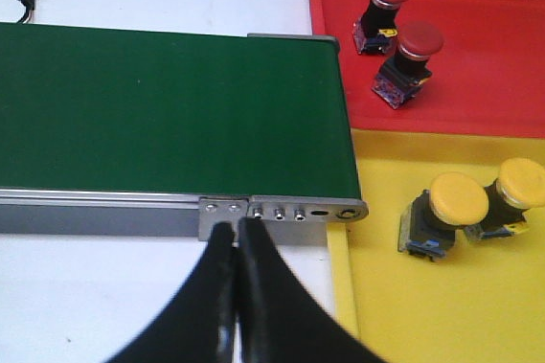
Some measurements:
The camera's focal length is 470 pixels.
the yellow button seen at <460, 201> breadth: 3.6 centimetres
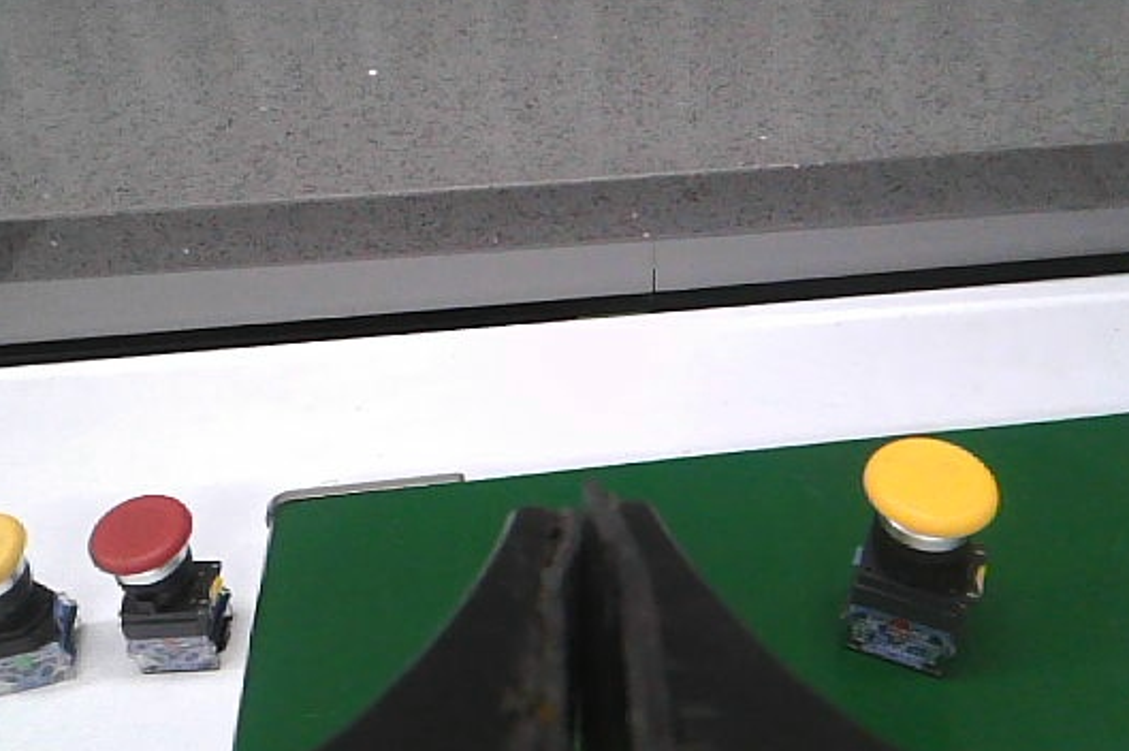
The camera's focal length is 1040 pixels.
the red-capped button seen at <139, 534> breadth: 3.7 centimetres
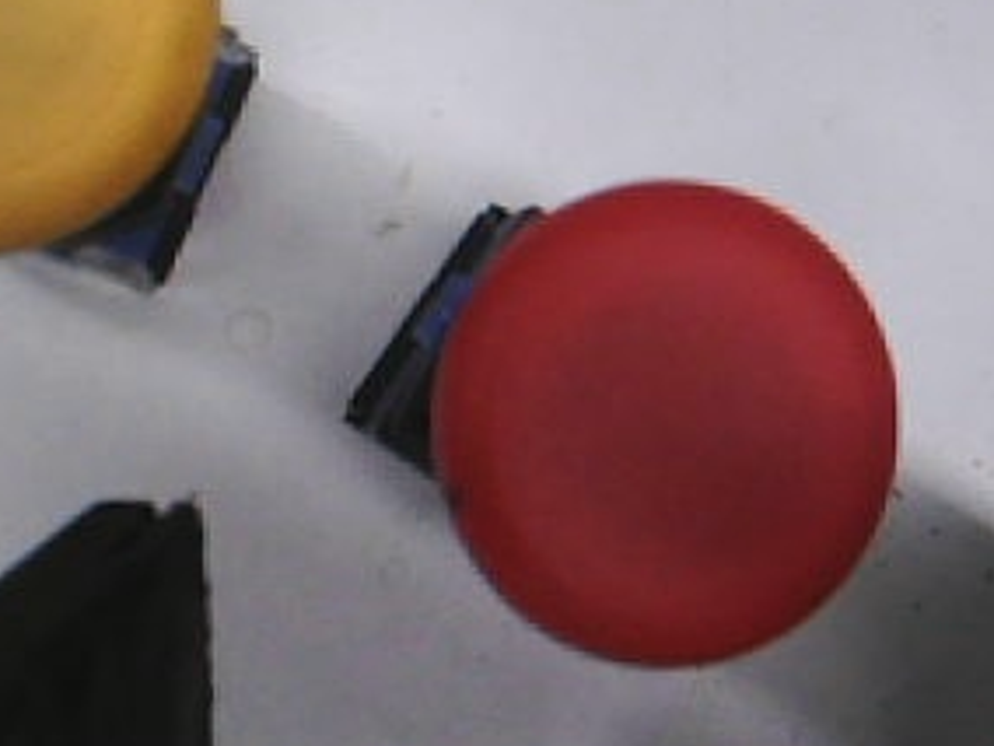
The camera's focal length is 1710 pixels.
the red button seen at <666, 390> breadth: 3.8 centimetres
